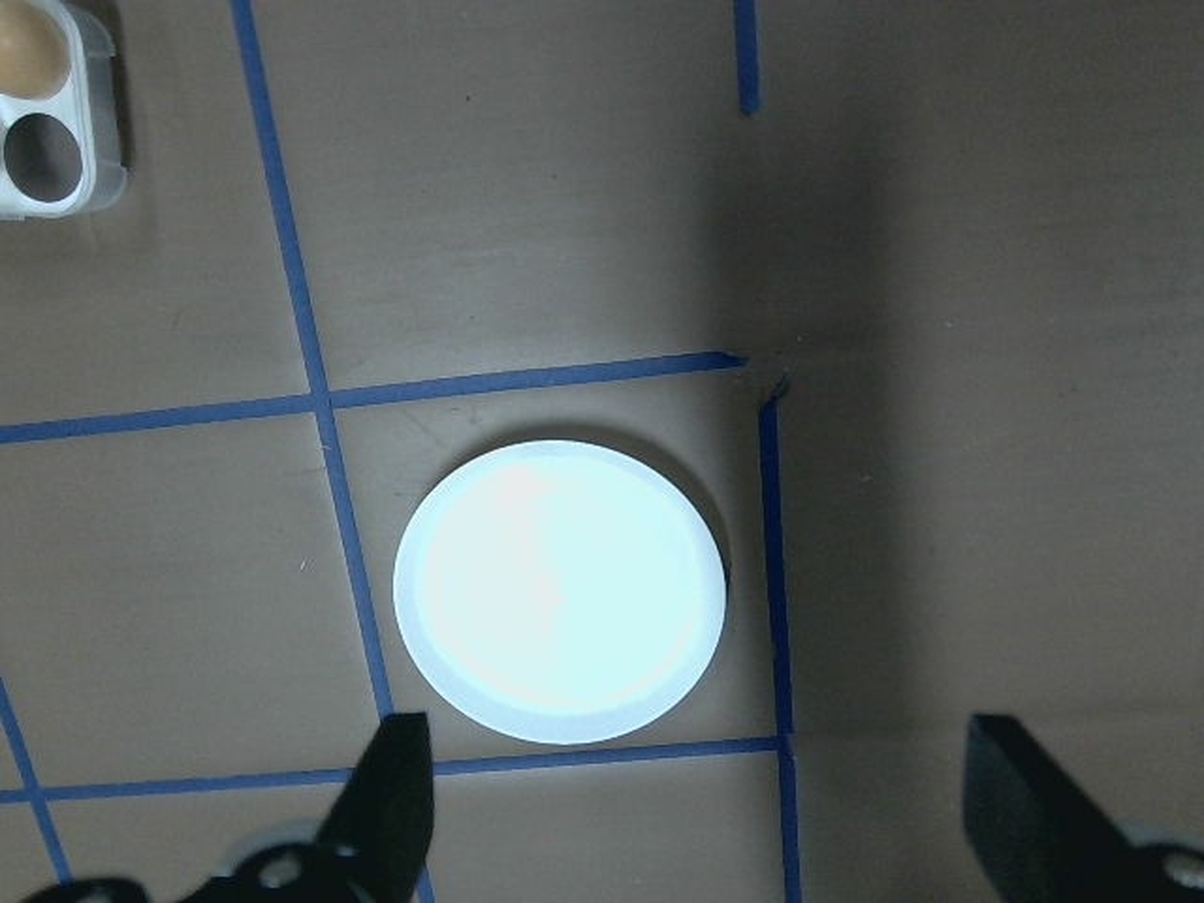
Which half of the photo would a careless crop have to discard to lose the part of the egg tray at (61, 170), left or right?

left

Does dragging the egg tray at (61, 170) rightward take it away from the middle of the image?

no

